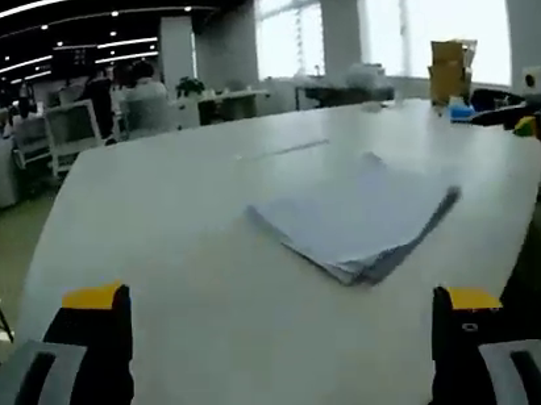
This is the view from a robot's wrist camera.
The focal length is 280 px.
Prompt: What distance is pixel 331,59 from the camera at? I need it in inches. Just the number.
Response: 123.7

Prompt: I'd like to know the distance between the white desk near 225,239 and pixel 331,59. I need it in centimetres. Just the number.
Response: 345.9

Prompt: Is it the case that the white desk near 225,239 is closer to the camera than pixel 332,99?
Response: Yes.

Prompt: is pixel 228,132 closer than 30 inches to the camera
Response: No.

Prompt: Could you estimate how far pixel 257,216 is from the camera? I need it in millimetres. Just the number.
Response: 396

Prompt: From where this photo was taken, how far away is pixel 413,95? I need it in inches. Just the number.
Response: 94.9

